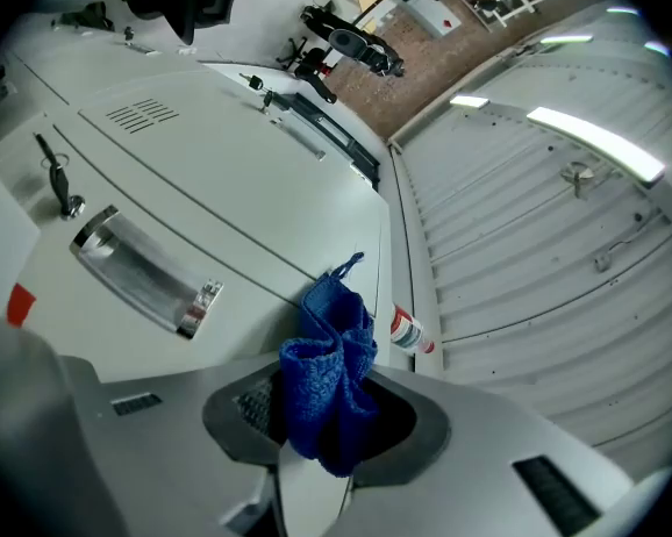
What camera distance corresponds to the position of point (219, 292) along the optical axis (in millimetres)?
100

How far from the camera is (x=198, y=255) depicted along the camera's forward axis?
9.9 centimetres

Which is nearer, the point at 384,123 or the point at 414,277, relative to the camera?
the point at 414,277

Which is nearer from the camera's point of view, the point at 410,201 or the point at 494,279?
the point at 494,279

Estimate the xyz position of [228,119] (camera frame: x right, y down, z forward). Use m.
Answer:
(-0.139, -0.194, 0.164)

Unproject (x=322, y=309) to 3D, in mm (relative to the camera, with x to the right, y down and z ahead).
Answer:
(-10, 31, 130)

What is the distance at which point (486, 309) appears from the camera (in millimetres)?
895

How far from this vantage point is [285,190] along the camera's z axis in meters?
0.179

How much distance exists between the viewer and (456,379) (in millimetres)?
841

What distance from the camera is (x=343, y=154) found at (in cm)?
243.6

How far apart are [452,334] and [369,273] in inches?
45.57

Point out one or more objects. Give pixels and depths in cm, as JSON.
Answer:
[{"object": "cloth", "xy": [328, 371], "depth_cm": 7.5}]

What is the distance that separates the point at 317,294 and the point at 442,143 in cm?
321.3

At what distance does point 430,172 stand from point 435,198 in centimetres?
61.4

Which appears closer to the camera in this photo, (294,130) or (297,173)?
(297,173)

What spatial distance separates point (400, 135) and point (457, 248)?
127.06 inches

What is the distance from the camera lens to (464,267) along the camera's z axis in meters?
1.155

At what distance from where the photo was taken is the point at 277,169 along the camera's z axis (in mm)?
184
